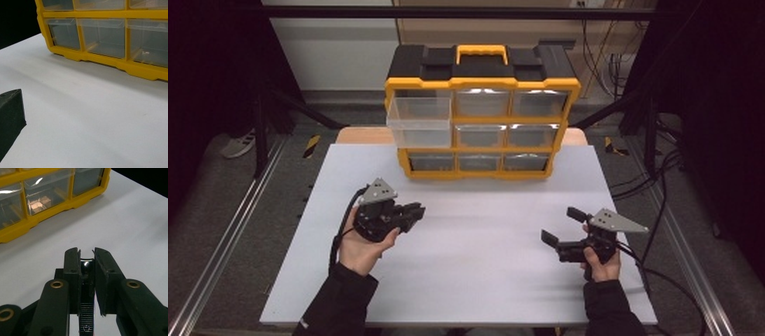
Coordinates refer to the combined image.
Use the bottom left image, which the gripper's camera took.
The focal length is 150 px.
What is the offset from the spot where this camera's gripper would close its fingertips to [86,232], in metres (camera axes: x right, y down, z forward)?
(0.005, -0.049, 0.228)

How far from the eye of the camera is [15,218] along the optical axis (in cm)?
28.2

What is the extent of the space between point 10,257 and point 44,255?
2.41 inches

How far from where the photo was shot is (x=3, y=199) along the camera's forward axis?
0.239 m

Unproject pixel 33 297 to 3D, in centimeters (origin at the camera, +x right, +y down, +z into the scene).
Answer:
(-7.9, 7.0, 22.9)

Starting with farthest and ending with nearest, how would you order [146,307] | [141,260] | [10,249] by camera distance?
[141,260], [10,249], [146,307]

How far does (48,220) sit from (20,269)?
0.462 feet

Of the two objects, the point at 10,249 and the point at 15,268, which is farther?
the point at 10,249

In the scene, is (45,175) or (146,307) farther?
(45,175)

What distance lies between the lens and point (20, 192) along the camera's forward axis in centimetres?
25.5

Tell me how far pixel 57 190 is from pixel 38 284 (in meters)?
0.202

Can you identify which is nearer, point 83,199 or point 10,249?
point 10,249

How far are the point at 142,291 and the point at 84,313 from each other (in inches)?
1.42

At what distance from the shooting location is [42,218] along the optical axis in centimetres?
32.5

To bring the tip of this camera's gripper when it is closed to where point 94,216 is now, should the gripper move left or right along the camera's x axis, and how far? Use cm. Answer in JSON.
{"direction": "right", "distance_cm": 2.6}

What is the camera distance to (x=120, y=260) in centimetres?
30.7

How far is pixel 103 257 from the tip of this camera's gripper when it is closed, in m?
0.033

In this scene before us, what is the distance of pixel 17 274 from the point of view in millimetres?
249

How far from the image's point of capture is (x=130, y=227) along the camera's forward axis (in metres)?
0.379

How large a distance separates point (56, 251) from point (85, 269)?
216 mm

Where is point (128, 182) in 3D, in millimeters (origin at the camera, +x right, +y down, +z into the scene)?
(151, -239, 532)

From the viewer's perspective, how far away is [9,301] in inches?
8.58

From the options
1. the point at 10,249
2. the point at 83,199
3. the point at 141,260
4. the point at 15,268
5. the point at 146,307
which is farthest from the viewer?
the point at 83,199

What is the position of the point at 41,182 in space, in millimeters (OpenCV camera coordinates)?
(-76, -125, 264)

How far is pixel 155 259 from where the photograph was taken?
32.4 centimetres

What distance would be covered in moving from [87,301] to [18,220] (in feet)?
0.851

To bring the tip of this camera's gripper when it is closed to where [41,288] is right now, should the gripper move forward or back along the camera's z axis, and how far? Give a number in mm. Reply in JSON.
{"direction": "forward", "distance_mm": 128}
